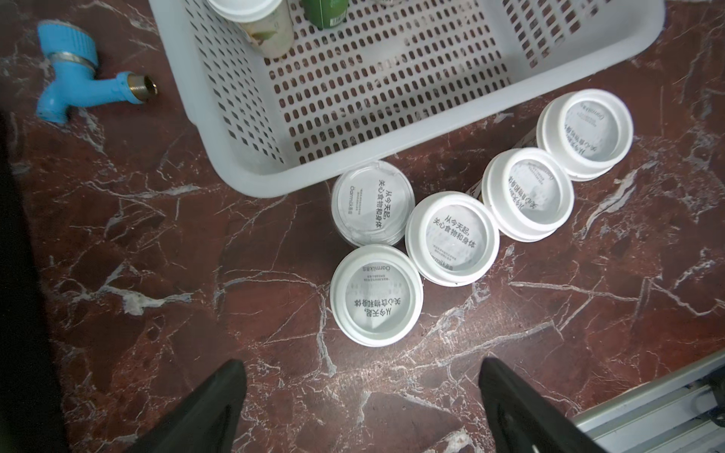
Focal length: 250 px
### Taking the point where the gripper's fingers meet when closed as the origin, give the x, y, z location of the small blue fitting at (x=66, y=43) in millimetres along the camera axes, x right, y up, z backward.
(-279, 212, -145)

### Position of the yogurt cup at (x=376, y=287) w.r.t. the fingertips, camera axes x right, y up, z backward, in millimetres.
(11, 6, -101)

